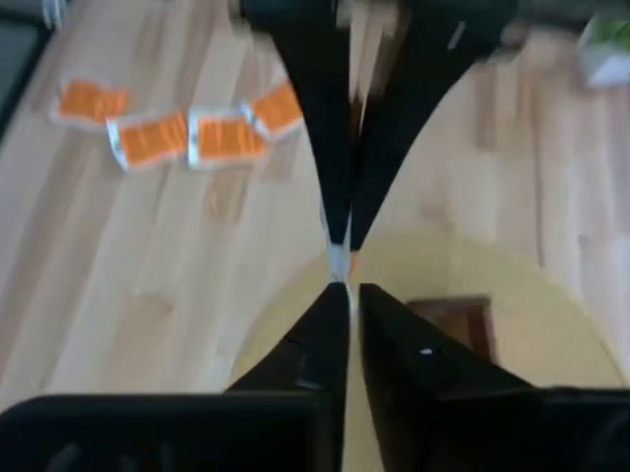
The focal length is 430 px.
- Camera distance of the spot at (9, 117)?
[A] 737 millimeters
[B] 1149 millimeters
[C] 303 millimeters
[D] 472 millimeters
- [D]
- Is the camera closer to the spot at (374, 28) than to the spot at (322, 283)?
[A] Yes
[B] No
- [B]
- Check whether the spot at (318, 140) lies at a greater depth than the spot at (563, 342).
[A] Yes
[B] No
- [B]
- For this image, is the spot at (576, 39) less than 230 millimeters away from the camera?
[A] Yes
[B] No
- [B]
- What's the length of the vector from the spot at (318, 140) to the spot at (374, 28)?
[A] 481 millimeters
[B] 117 millimeters
[C] 237 millimeters
- [A]
- So how far away from us is the spot at (122, 74) in this picture?
[A] 498 millimeters
[B] 842 millimeters
- [A]
- How far is the spot at (576, 39) to the spot at (322, 283)?
[A] 2302 millimeters
[B] 790 millimeters
[C] 463 millimeters
[D] 1349 millimeters
- [C]
